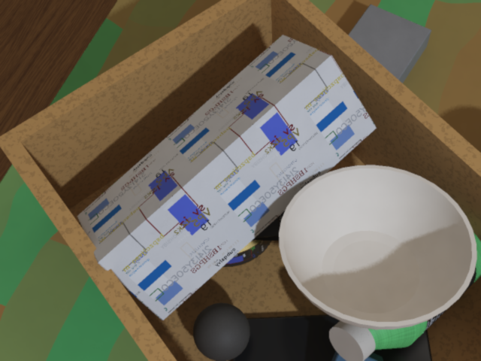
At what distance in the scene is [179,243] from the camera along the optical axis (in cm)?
45.1

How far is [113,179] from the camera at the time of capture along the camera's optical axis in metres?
0.602

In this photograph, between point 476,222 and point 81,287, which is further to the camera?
point 81,287

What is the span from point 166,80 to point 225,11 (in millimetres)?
73

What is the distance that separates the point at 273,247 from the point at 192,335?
99mm

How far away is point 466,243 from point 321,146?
11.5 centimetres

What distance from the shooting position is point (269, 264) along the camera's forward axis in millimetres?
556

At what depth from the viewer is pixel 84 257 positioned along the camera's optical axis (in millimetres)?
442

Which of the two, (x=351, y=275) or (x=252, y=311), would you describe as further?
(x=252, y=311)

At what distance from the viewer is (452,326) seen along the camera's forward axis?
0.522 m

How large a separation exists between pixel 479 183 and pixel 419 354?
141mm

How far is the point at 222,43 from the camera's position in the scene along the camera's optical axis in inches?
21.99

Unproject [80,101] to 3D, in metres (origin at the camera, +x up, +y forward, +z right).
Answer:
(0.059, 0.502, -0.120)

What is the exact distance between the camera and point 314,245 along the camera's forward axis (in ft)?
1.539

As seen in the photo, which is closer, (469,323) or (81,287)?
(469,323)

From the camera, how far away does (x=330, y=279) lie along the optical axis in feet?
1.506

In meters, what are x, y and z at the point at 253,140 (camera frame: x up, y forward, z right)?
(0.027, 0.443, 0.009)
